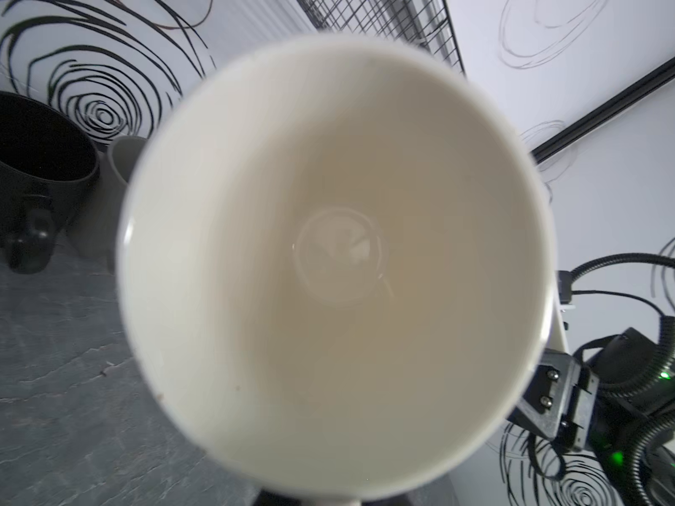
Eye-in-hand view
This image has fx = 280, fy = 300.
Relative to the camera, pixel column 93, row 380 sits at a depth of 25 centimetres.
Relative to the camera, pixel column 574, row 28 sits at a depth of 50 centimetres.
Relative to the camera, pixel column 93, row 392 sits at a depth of 25 centimetres.
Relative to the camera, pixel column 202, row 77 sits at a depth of 39 centimetres.
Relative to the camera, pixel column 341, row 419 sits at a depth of 8 centimetres.
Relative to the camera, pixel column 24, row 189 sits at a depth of 21 centimetres.
